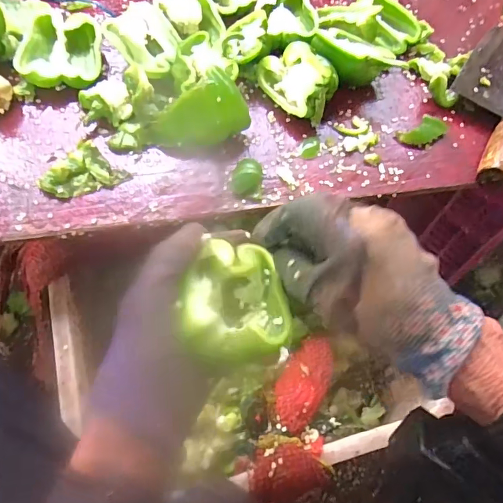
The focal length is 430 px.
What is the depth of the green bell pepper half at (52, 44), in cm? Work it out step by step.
Opposite edges: (12, 60), (102, 59)
Physical size: about 9.8 cm
Size in the image = sqrt((102 - 12)^2 + (60 - 59)^2) = 90 px
Distance = focal length * physical size / size in the image = 430 * 9.8 / 90 = 46.8 cm
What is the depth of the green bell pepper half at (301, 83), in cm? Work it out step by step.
Opposite edges: (257, 63), (322, 117)
Physical size: about 9.0 cm
Size in the image = sqrt((322 - 257)^2 + (117 - 63)^2) = 85 px
Distance = focal length * physical size / size in the image = 430 * 9.0 / 85 = 45.5 cm
